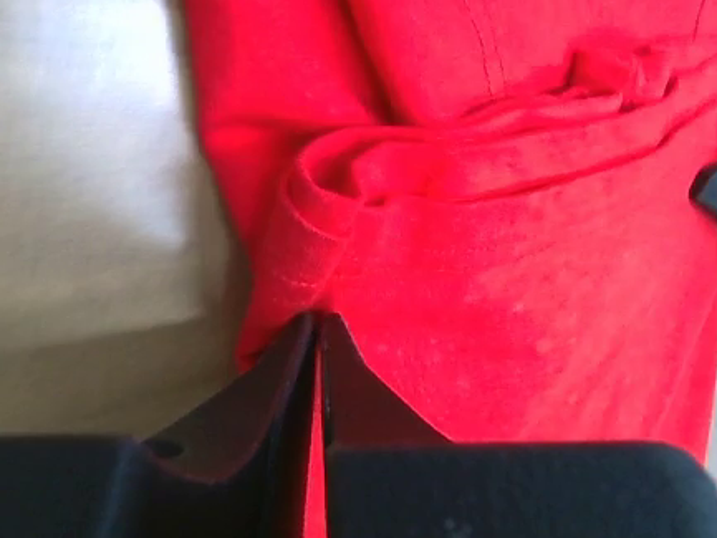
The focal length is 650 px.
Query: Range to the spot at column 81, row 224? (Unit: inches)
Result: 4.6 in
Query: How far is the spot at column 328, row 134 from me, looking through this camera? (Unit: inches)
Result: 5.4 in
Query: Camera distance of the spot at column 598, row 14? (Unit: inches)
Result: 7.8 in
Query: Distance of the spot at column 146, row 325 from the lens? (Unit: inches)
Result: 5.1 in
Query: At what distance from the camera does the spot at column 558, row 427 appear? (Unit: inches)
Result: 9.0 in
